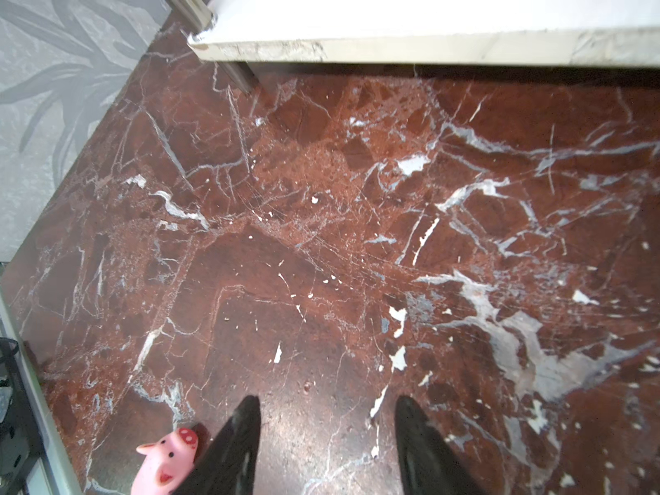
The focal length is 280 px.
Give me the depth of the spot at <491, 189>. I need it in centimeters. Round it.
It's about 17 cm away.
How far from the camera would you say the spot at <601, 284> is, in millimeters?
Around 139 mm.
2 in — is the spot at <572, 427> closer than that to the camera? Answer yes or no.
No.
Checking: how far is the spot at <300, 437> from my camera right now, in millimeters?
Close to 171 mm.
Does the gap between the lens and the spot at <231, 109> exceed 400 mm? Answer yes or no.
No.
